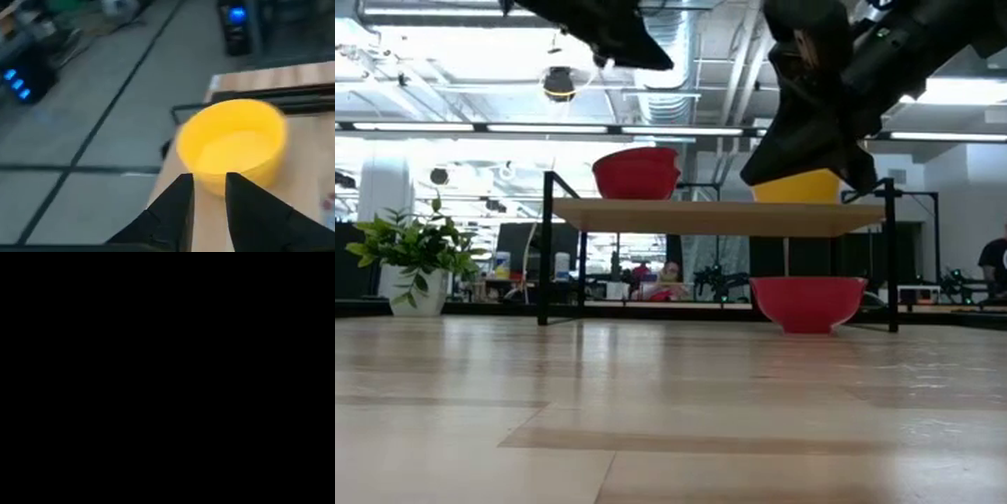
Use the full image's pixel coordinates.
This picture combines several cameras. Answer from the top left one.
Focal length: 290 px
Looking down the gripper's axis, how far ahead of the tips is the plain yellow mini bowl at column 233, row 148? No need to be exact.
22 centimeters
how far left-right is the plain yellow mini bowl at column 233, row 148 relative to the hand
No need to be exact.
4 centimeters right
